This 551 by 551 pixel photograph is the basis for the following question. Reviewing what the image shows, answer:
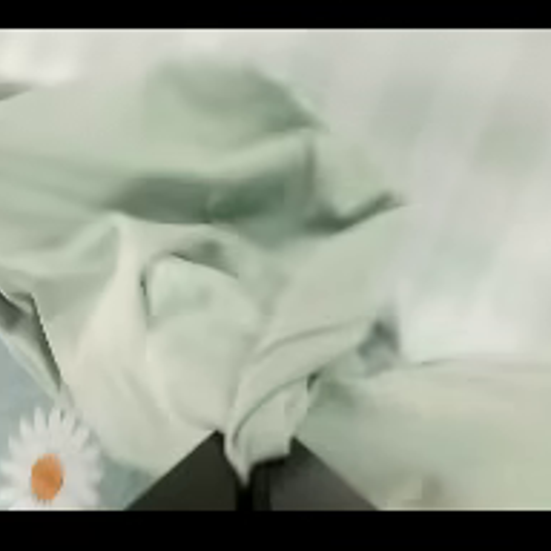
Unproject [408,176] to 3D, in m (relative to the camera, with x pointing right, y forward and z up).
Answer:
(0.086, 0.435, 0.064)

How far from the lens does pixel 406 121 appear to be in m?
0.44

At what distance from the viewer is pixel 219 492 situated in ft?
0.45

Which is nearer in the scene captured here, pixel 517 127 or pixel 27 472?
pixel 517 127

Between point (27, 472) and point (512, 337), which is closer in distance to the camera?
point (512, 337)

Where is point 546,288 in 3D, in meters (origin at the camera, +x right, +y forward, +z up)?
(0.158, 0.392, -0.008)

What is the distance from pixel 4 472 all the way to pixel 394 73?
0.46m

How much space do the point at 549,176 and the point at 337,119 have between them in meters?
0.14

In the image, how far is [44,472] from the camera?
55.2 centimetres

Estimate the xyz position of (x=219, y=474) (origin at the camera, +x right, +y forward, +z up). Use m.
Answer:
(-0.013, 0.146, -0.045)

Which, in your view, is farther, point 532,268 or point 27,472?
point 27,472

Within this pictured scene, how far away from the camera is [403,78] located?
440mm

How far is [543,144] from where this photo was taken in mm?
395

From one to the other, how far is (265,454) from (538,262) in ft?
0.93

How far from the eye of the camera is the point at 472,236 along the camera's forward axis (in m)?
0.41

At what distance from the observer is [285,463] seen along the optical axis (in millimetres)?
155

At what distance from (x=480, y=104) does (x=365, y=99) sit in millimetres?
76

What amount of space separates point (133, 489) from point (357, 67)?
0.36 meters

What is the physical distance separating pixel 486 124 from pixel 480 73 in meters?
0.03

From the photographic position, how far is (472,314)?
16.15 inches

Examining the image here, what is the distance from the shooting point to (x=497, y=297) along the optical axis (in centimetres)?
40.4
